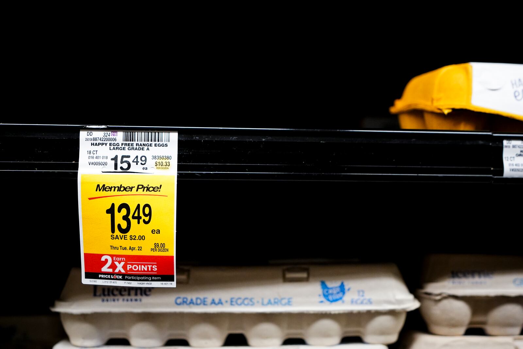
### Give me the width of the price tag on shelf located at [128, 208], please.
About 68 mm

### Along the viewing direction, how far away is the price tag on shelf located at [128, 208]?
About 326 mm

### How long does the price tag on shelf located at [128, 208] measure from end to end?
About 110 mm

